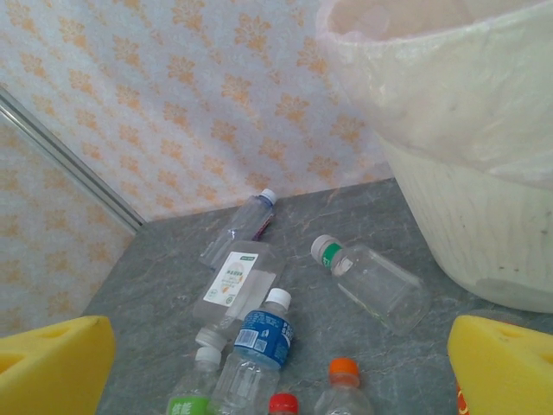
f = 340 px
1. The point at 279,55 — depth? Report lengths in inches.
18.8 in or so.
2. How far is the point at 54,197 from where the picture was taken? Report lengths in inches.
Somewhere near 30.0 in.
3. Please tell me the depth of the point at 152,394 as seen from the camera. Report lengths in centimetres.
Roughly 48.0 cm from the viewpoint.
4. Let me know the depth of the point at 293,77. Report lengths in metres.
The depth is 0.495 m.
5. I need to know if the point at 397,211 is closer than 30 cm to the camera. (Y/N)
N
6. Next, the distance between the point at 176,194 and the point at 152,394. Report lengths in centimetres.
About 43.4 cm.
